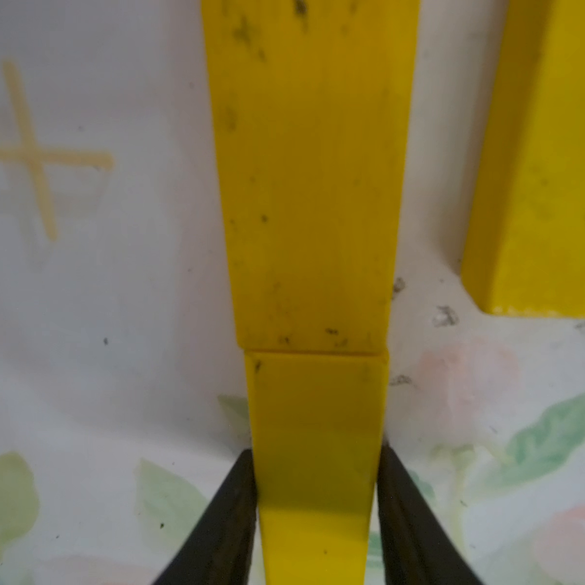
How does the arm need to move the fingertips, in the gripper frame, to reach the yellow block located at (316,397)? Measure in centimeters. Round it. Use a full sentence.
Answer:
The fingertips will meet the yellow block located at (316,397) after a gripper-frame move of 0 centimetres left, 4 centimetres up and 1 centimetre back.
